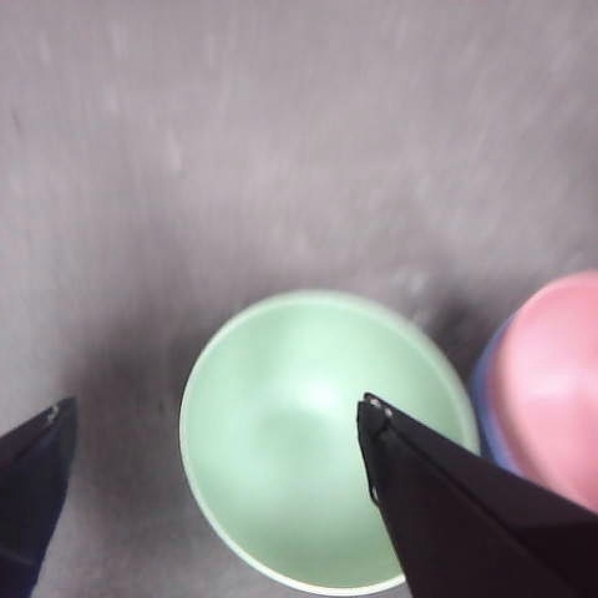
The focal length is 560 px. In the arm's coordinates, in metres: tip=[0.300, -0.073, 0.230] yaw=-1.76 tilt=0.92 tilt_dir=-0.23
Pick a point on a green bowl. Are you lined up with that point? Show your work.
Green bowl: pixel (322, 431)
Spot straight below the gripper: (196, 555)
Error right in the picture ~ 0.077 m
Error up in the picture ~ 0.070 m
Picture right, in the arm's axes = (cos(yaw), sin(yaw)) = (cos(-1.76), sin(-1.76)) = (-0.188, -0.982)
Picture up, in the arm's axes = (-sin(yaw), cos(yaw)) = (0.982, -0.188)
Move = error right * picture right + error up * picture up = 0.077 * (-0.188, -0.982) + 0.070 * (0.982, -0.188) = (0.054, -0.089) m
Target = tip + move = (0.300, -0.073) + (0.054, -0.089) = (0.354, -0.162) m
Length of the move = sqrt(0.054**2 + (-0.089)**2) = 0.104 m
Lined up (within 0.02 m)? 0.104 >= 0.02, so no
